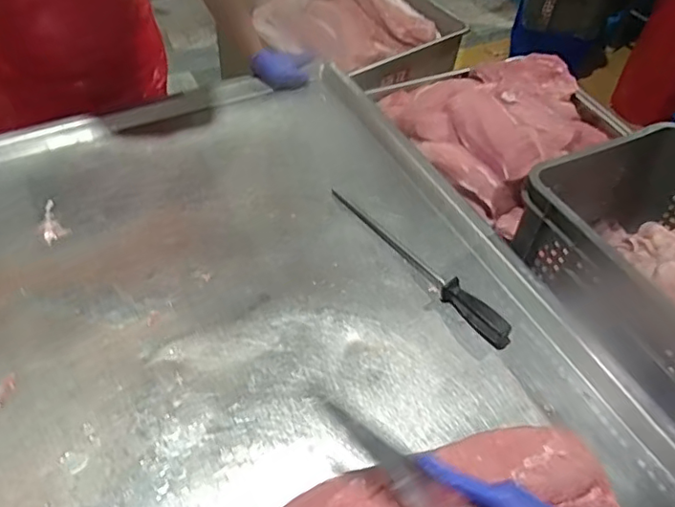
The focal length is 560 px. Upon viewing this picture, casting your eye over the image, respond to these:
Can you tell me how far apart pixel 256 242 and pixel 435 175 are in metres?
0.353

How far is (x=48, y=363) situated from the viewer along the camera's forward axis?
0.804 metres

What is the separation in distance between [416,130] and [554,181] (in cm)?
32.5

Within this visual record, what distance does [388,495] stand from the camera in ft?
2.117

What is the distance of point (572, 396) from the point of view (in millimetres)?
799

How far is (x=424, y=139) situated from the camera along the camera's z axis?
1.263 meters

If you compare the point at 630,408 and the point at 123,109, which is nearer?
the point at 630,408

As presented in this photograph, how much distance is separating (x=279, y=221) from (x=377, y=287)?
0.221m

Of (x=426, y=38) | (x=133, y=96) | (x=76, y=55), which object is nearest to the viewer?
(x=76, y=55)

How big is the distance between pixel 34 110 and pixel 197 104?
31.5 cm

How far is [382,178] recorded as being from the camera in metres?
1.068

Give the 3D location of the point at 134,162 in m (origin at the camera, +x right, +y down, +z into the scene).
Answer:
(-0.387, -0.174, 1.072)

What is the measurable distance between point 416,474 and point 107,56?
0.965 m

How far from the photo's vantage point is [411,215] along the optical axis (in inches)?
39.76

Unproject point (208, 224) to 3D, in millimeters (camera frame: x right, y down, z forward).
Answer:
(-227, -51, 993)

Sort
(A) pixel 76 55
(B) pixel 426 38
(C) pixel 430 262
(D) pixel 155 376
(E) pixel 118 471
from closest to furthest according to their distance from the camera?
(E) pixel 118 471 < (D) pixel 155 376 < (C) pixel 430 262 < (A) pixel 76 55 < (B) pixel 426 38

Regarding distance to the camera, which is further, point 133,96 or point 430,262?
point 133,96

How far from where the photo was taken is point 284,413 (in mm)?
768

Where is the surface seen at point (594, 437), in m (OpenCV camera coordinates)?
(0.347, 0.249, 0.761)

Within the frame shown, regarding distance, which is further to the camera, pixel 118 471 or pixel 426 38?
pixel 426 38

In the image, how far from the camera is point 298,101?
1221mm

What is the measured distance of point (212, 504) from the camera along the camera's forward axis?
685 mm

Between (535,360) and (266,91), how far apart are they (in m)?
0.785
